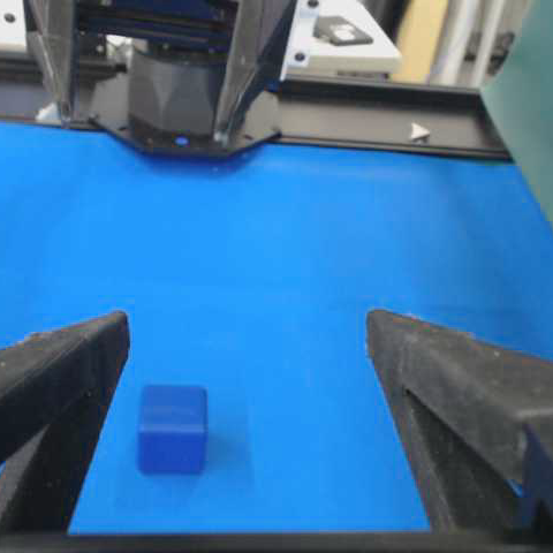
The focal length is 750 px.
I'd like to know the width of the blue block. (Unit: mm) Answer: 37 millimeters.
